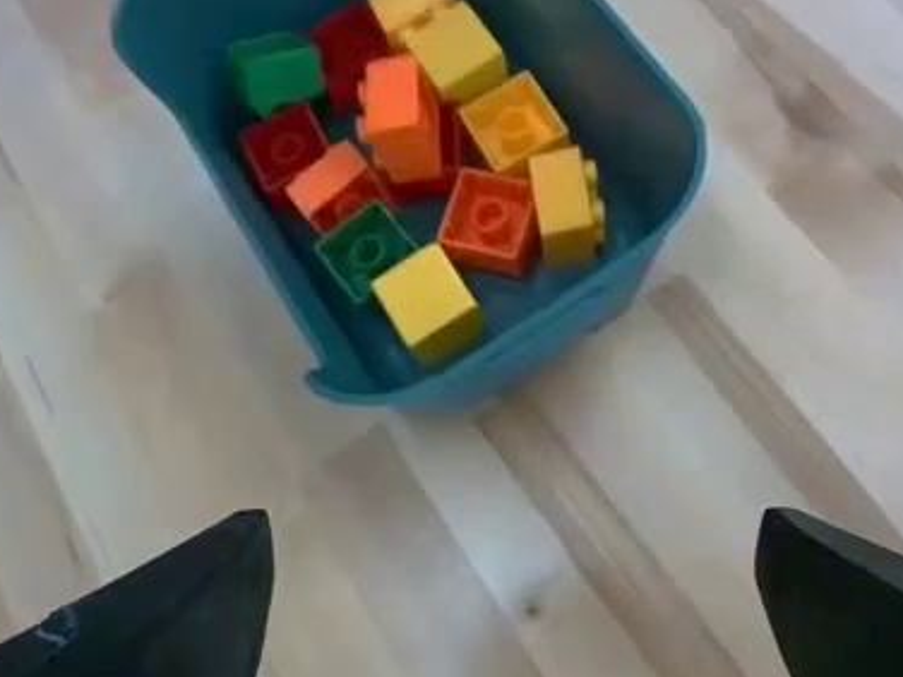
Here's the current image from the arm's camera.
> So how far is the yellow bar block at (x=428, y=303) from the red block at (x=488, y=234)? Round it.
Approximately 4 centimeters.
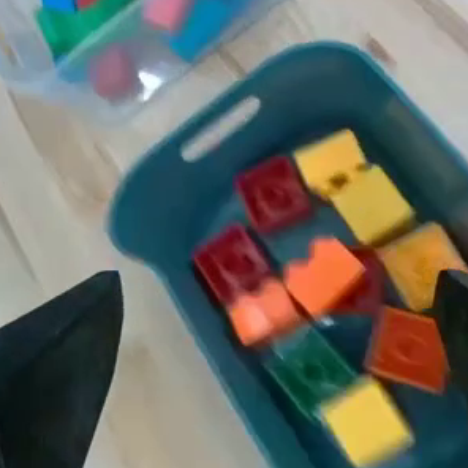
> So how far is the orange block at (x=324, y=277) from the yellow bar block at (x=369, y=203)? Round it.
Approximately 5 centimeters.
